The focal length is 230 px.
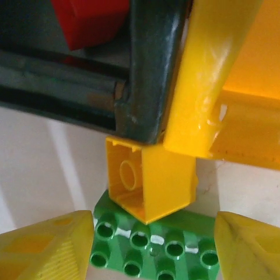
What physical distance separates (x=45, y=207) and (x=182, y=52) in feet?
0.392

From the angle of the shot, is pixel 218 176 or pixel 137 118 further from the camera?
pixel 218 176

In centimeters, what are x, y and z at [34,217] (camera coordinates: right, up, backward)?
(-6.0, -4.4, -13.4)

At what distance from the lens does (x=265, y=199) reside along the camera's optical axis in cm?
11.4

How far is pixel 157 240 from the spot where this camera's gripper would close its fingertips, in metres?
0.015

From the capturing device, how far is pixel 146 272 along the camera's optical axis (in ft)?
0.348

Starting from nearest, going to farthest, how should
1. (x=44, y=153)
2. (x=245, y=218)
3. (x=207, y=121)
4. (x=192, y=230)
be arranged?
(x=207, y=121) < (x=245, y=218) < (x=192, y=230) < (x=44, y=153)

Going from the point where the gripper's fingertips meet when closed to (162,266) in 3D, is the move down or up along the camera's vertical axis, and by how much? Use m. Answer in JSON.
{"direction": "down", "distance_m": 0.025}

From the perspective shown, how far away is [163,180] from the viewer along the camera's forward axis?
0.092 metres

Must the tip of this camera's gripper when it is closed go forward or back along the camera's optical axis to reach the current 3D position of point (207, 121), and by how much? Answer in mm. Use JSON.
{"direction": "back", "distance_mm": 32}

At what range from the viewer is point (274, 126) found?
6.2cm

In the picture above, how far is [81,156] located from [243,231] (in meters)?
0.084

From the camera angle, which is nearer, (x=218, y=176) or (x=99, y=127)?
(x=99, y=127)

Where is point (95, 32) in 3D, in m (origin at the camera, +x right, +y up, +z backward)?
(-0.016, 0.040, -0.086)

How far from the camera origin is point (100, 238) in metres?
0.103

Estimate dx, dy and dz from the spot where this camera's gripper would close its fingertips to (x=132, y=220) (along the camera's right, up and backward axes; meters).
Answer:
(-0.009, -0.003, -0.009)

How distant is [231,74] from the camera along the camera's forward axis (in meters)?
0.099

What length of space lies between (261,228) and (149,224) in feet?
0.154

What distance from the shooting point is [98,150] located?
0.120 meters

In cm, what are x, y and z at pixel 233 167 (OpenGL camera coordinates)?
(4.7, -1.4, -11.2)

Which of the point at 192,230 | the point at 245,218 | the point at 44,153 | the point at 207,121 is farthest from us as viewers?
the point at 44,153

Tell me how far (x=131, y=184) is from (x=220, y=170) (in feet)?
0.152

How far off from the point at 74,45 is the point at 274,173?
11.1cm

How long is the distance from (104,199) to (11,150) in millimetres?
59

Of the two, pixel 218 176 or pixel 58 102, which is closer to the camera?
pixel 58 102

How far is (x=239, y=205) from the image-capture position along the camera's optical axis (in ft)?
0.381

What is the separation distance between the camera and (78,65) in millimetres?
73
